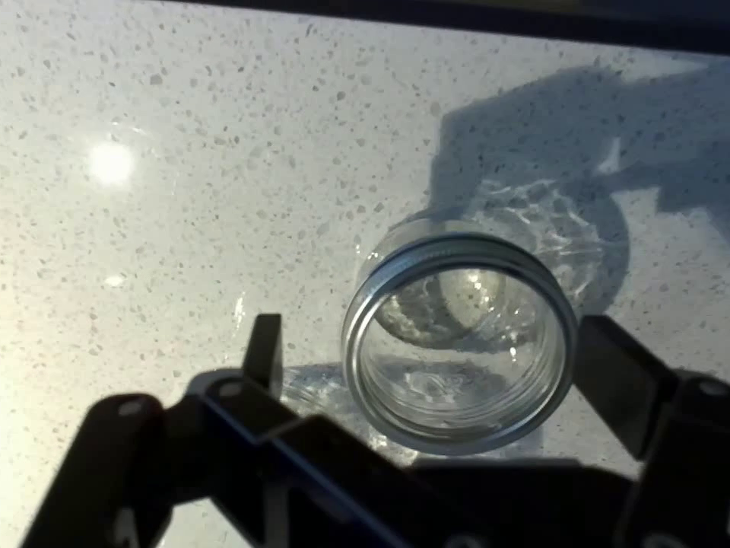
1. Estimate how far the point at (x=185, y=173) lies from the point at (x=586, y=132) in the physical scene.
177 millimetres.
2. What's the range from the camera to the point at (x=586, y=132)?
252 millimetres.
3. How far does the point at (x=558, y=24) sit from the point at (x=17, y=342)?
292 millimetres.
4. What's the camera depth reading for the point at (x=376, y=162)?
250 millimetres.
